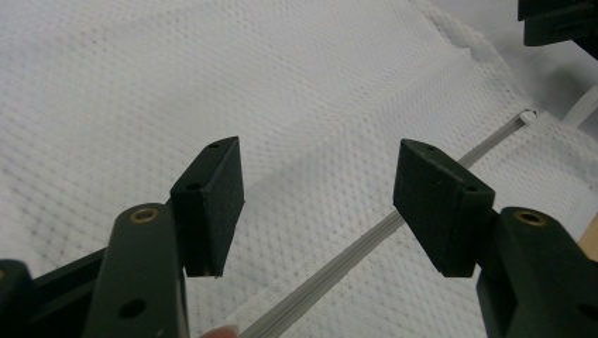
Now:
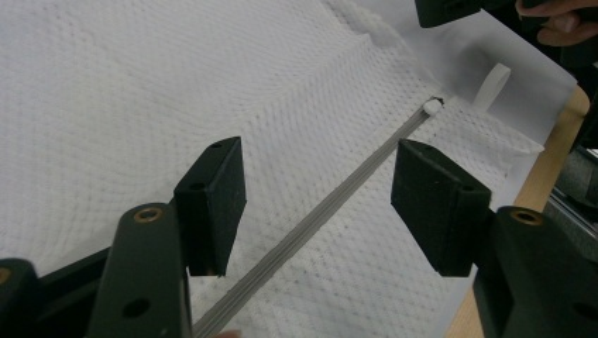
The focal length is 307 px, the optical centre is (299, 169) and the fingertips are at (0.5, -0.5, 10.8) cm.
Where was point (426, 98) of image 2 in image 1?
[520, 109]
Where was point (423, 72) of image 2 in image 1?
[517, 87]
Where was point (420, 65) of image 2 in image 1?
[514, 81]
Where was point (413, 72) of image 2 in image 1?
[509, 86]
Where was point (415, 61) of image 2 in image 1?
[510, 76]
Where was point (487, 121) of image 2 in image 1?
[577, 137]
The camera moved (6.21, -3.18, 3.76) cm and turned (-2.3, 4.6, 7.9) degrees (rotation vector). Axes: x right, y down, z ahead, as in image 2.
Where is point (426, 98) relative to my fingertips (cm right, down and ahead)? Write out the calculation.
In image 1: (520, 109)
Lens distortion: small
With the camera's turn undone = (520, 109) rotated by (2.3, -4.6, -7.9) degrees = (476, 72)
Parallax in x = 476 − 426 = 50 px
Pixels from centre = 476 − 299 = 177 px
Depth = (focal length × move right − pixels from centre × move ahead) / parallax = (307 × 6.21 − 177 × 3.76) / 50 = (1906.47 − 665.52) / 50 = 1240.95 / 50 = 24.8 cm
Right of the camera = (x − centre x) × depth / focal length = (426 − 299) × 24.8 / 307 = 10.3 cm
Down from the camera = (y − centre y) × depth / focal length = (98 − 169) × 24.8 / 307 = -5.7 cm
Offset = (right, down, depth) − fingertips = (10.3, -5.7, 24.8) − (0.5, -0.5, 10.8) = (9.8, -5.2, 14.0) cm
Between the fingers? no
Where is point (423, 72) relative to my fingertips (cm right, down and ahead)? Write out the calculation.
In image 1: (517, 87)
Lens distortion: small
With the camera's turn undone = (517, 87) rotated by (2.3, -4.6, -7.9) degrees = (471, 52)
Parallax in x = 471 − 423 = 48 px
Pixels from centre = 471 − 299 = 172 px
Depth = (focal length × move right − pixels from centre × move ahead) / parallax = (307 × 6.21 − 172 × 3.76) / 48 = (1906.47 − 646.72) / 48 = 1259.75 / 48 = 26.2 cm
Right of the camera = (x − centre x) × depth / focal length = (423 − 299) × 26.2 / 307 = 10.6 cm
Down from the camera = (y − centre y) × depth / focal length = (72 − 169) × 26.2 / 307 = -8.3 cm
Offset = (right, down, depth) − fingertips = (10.6, -8.3, 26.2) − (0.5, -0.5, 10.8) = (10.1, -7.8, 15.4) cm
Between the fingers? no
